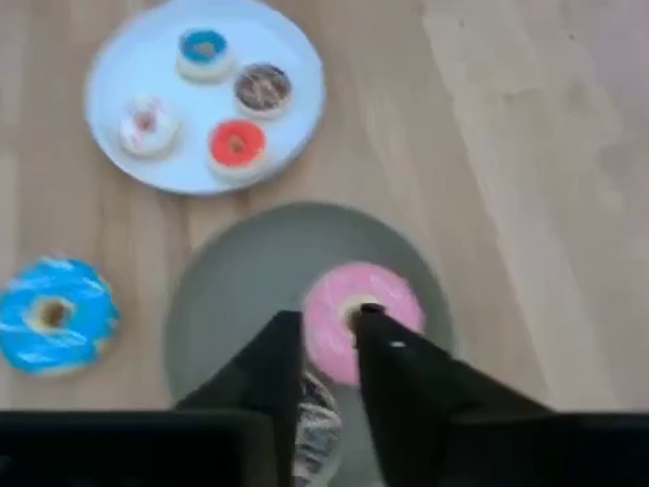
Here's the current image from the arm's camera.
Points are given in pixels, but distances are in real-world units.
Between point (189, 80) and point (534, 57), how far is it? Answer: 0.305m
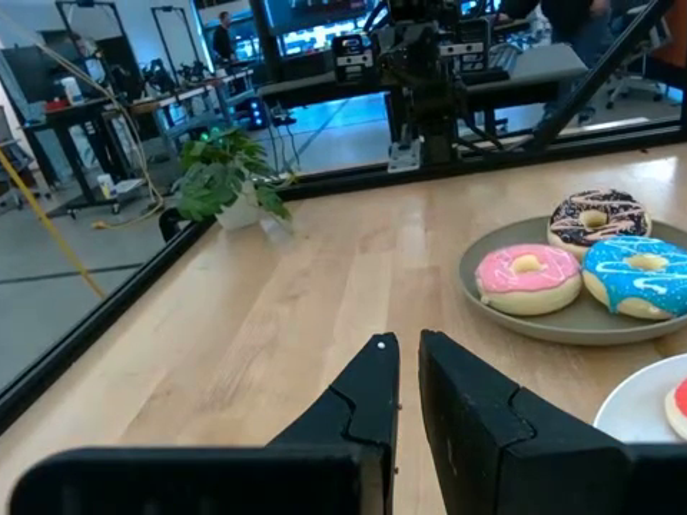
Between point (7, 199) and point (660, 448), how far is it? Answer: 5.798m
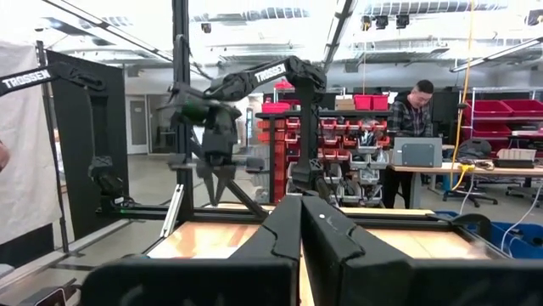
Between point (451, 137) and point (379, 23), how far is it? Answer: 1.824m
